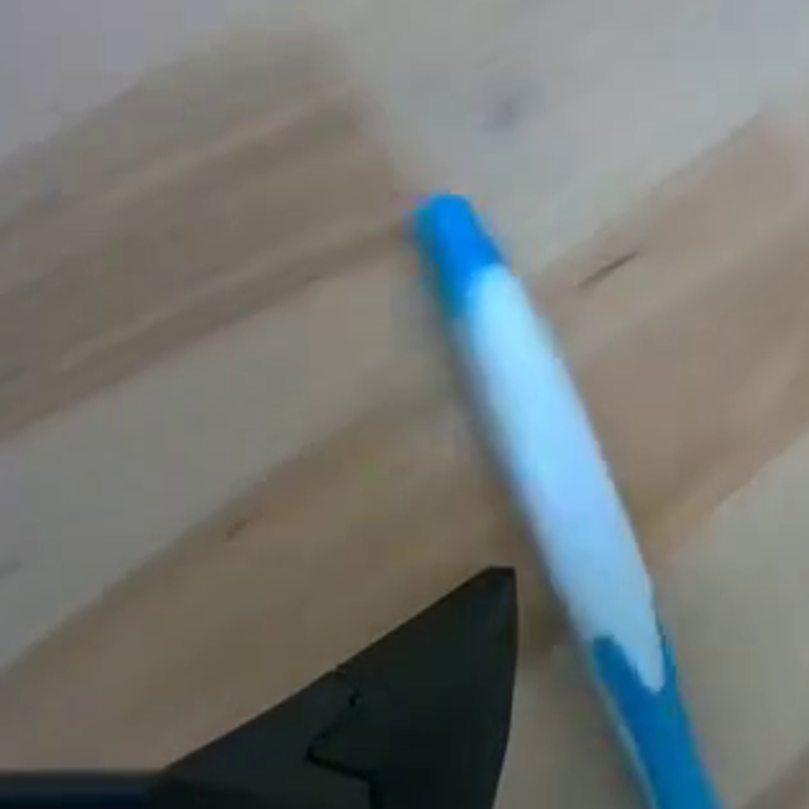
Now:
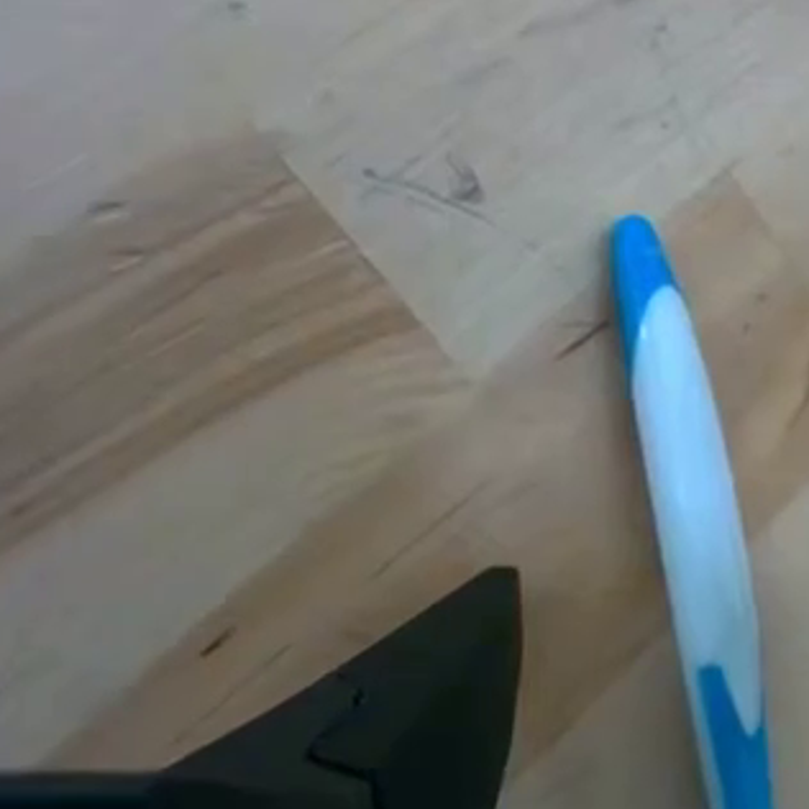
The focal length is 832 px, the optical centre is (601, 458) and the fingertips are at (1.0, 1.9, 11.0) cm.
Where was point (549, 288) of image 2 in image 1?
[575, 218]
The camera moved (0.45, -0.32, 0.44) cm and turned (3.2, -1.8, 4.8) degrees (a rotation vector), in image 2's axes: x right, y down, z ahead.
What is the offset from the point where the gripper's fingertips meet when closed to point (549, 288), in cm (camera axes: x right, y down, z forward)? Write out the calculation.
In image 1: (575, 218)
Lens distortion: small
Corrected for the turn = (575, 218) rotated by (-3.2, 1.8, -4.8) degrees = (584, 270)
Parallax in x = 584 - 549 = 35 px
Pixels from centre = 584 - 601 = -17 px
Depth = (focal length * move right - pixels from centre * move ahead) / parallax = (832 * 0.45 - (-17) * 0.44) / 35 = (374.4 - (-7.48)) / 35 = 381.88 / 35 = 10.9 cm
Right of the camera = (x - centre x) * depth / focal length = (549 - 601) * 10.9 / 832 = -0.7 cm
Down from the camera = (y - centre y) * depth / focal length = (288 - 458) * 10.9 / 832 = -2.2 cm
Offset = (right, down, depth) - fingertips = (-0.7, -2.2, 10.9) - (1.0, 1.9, 11.0) = (-1.7, -4.1, -0.1) cm
Is that point where the fingertips would close? no
